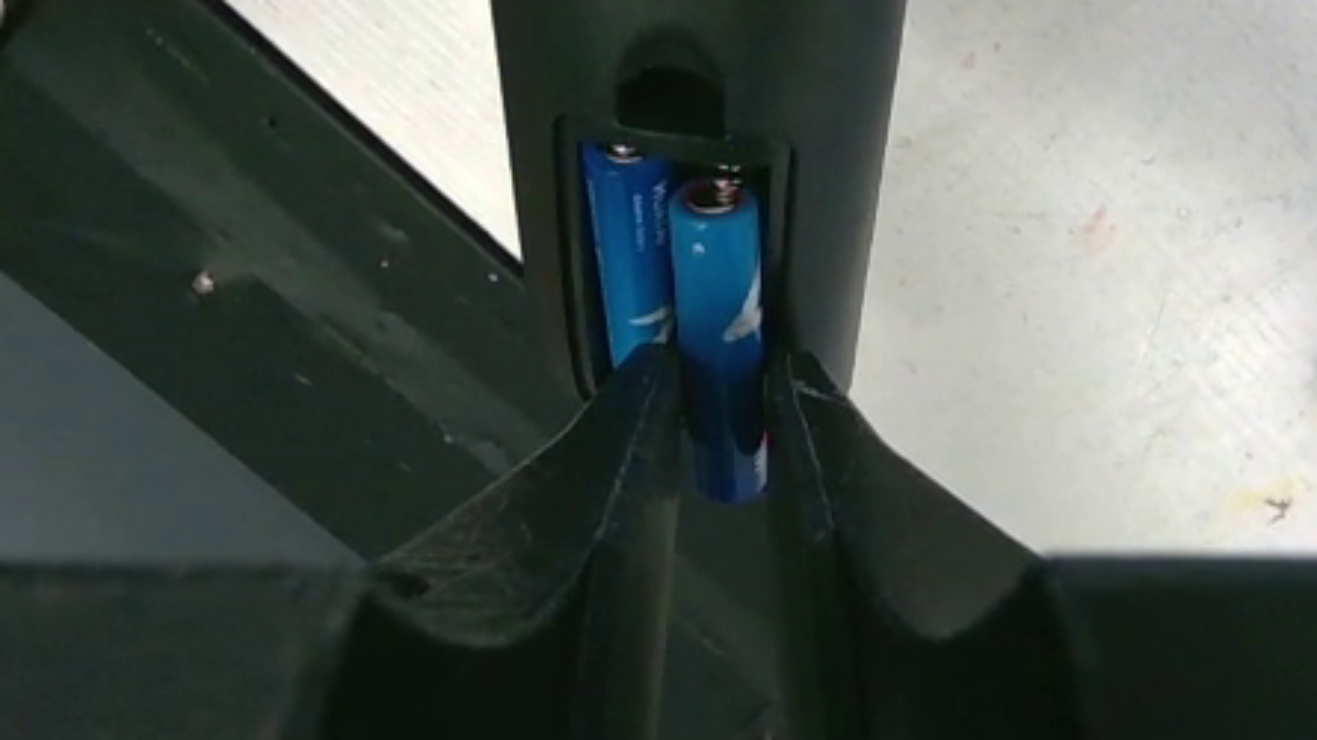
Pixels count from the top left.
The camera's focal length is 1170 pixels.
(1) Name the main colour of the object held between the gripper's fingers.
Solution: It is mainly blue.
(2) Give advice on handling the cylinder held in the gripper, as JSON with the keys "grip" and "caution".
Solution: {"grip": "Hold it gently but firmly by its sides", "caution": "Avoid crushing or puncturing it, and don't bridge its two ends with metal"}
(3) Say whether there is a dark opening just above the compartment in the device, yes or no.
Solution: Yes, there is.
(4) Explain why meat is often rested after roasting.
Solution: Resting lets the juices settle back through the meat, so less runs out when it is carved.
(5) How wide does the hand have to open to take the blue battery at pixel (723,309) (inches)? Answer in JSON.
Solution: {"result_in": 0.4}
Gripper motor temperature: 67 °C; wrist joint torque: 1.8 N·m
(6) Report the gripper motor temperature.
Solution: The gripper motor temperature is 67 °C.
